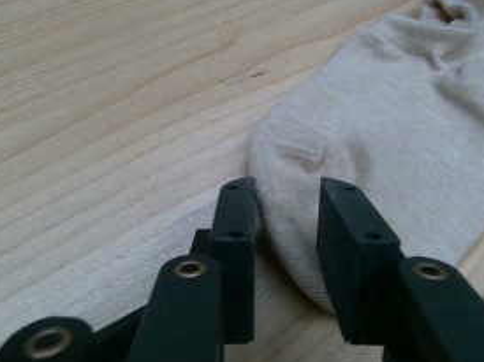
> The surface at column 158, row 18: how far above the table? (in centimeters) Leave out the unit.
0.0
